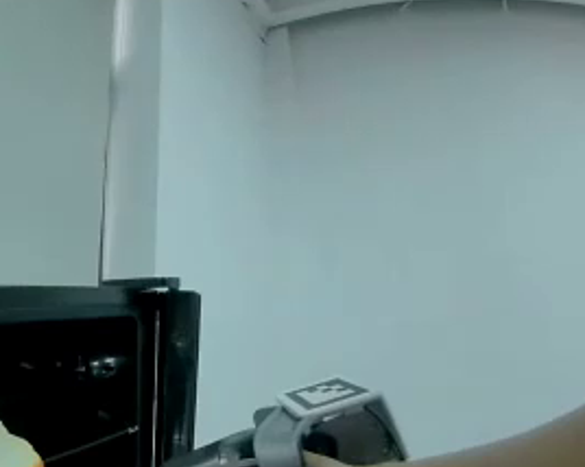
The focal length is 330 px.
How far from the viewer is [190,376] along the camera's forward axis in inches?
14.32

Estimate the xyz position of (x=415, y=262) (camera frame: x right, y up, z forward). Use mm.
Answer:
(612, -123, 1780)

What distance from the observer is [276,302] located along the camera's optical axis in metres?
1.914

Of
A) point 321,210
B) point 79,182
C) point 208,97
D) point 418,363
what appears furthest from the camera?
point 321,210

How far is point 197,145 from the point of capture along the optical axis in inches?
51.09

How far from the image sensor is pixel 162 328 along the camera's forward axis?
36.3 cm

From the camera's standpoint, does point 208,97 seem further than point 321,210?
No

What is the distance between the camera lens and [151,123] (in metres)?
1.092

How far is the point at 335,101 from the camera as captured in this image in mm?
2059

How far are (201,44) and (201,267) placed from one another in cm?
97.1

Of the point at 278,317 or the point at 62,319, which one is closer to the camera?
the point at 62,319

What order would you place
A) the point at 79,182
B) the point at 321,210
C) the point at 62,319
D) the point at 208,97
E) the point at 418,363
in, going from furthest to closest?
the point at 321,210, the point at 418,363, the point at 208,97, the point at 79,182, the point at 62,319

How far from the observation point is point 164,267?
3.389 ft

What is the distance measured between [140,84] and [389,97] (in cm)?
134.7

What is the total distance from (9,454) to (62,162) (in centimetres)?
98.4

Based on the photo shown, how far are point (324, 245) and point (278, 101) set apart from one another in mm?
915

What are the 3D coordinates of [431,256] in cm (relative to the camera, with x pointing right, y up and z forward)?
(68.3, -8.6, 176.9)

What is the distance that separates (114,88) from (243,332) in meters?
1.211

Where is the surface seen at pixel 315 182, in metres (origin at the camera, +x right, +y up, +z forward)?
(0.127, 0.279, 1.992)

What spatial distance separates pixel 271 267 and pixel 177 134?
996 mm

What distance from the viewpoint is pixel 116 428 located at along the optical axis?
338mm

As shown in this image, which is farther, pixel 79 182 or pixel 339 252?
pixel 339 252

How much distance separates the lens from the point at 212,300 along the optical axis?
131.4 cm
